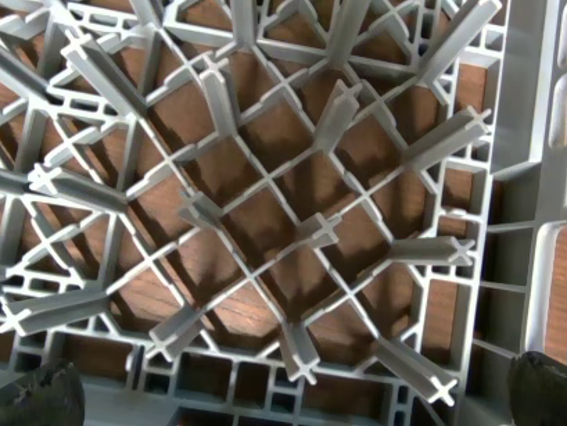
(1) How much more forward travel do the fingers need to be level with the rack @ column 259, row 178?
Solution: 17.7 centimeters or so.
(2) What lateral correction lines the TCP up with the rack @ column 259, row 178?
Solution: Best guess: 1.8 centimeters to the left.
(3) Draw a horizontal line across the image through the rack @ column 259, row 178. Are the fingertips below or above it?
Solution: The fingertips appear below the rack @ column 259, row 178 in the image.
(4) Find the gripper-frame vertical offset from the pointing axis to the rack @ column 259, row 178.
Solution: Move 2.2 centimeters down.
